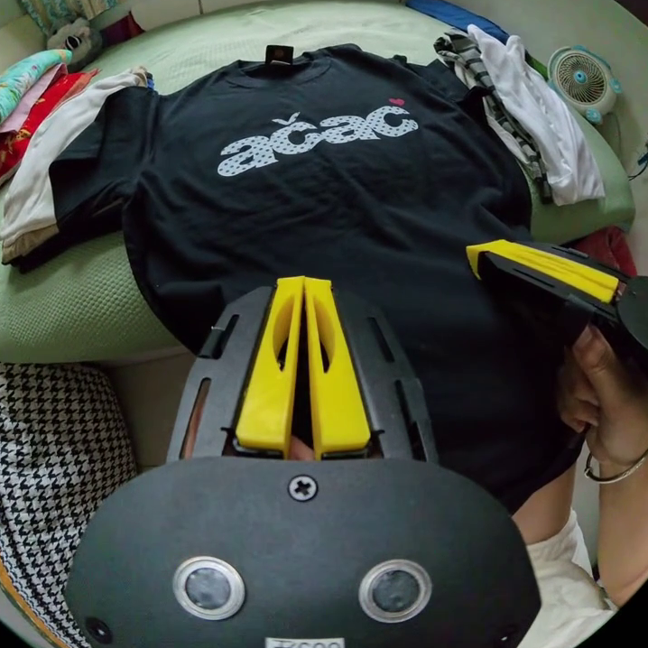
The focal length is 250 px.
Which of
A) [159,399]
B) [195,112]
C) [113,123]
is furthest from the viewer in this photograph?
[159,399]

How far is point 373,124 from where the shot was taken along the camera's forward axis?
12.02 inches

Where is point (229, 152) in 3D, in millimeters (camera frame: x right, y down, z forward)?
(-134, -244, 294)

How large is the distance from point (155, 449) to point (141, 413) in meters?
0.123

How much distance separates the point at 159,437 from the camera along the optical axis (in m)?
0.641

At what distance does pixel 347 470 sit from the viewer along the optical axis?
56 mm

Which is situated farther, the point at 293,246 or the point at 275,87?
the point at 275,87

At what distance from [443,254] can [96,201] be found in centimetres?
44.3

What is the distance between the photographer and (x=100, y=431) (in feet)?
1.589

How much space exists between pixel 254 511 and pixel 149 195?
369mm

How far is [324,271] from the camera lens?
0.253 m

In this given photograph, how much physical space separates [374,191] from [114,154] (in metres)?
0.382

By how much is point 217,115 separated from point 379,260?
0.369m

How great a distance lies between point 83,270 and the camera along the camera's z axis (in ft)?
0.829

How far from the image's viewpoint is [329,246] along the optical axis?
0.262 metres

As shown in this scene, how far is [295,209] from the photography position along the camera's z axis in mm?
272

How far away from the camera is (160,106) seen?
29.8 centimetres

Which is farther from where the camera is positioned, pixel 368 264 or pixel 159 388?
pixel 159 388

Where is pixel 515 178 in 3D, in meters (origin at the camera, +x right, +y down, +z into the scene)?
(0.305, -0.217, 0.288)

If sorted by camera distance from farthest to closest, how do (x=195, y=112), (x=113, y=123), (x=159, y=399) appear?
(x=159, y=399) → (x=195, y=112) → (x=113, y=123)

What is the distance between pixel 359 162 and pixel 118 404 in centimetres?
92.1

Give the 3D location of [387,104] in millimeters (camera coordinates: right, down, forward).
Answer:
(113, -360, 315)

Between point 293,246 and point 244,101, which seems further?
point 244,101
